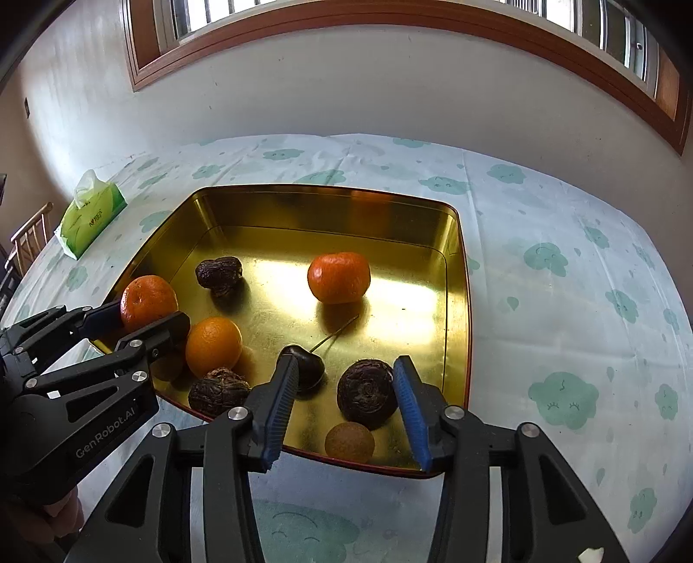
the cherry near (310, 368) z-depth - 0.141 m
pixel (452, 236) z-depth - 0.180 m
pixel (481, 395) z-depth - 0.142 m
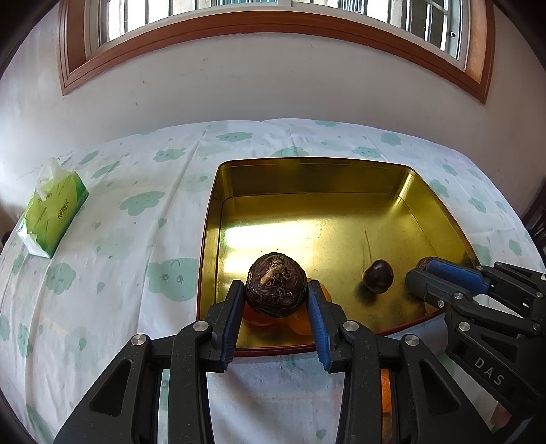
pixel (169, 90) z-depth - 0.450 m
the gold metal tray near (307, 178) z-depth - 0.231 m
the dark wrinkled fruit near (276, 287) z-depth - 0.105 m
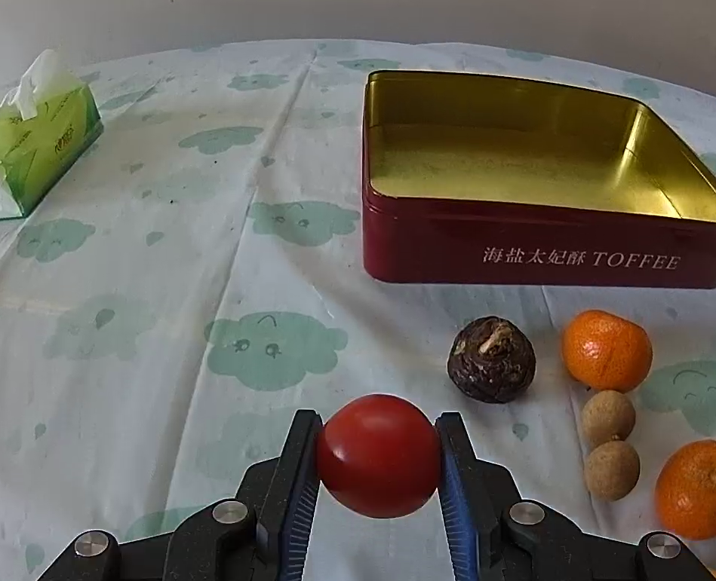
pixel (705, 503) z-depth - 0.123 m
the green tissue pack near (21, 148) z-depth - 0.279 m
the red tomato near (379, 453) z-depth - 0.100 m
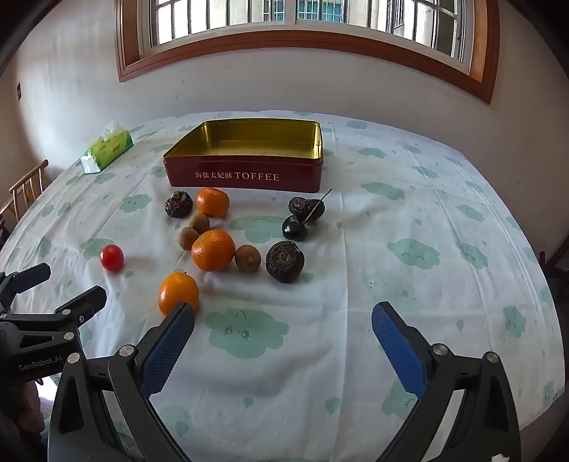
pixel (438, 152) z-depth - 0.460 m
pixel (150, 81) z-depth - 0.608 m
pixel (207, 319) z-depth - 0.171 m
